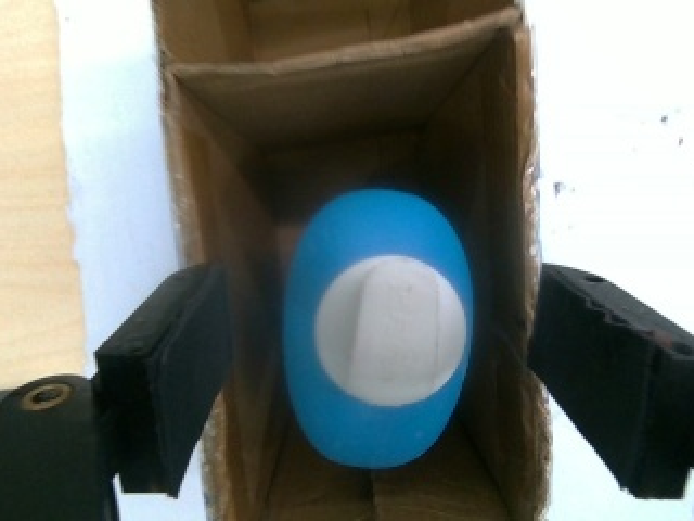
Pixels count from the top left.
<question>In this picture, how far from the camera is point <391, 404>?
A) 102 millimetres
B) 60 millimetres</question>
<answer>A) 102 millimetres</answer>
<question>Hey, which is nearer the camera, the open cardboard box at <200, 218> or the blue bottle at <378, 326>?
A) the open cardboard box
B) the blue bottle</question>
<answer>B) the blue bottle</answer>
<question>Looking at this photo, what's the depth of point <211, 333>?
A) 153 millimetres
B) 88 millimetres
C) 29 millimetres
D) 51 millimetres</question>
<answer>B) 88 millimetres</answer>
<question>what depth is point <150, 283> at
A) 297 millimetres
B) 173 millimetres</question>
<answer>A) 297 millimetres</answer>
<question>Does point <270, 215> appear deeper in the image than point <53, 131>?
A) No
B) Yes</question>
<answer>A) No</answer>
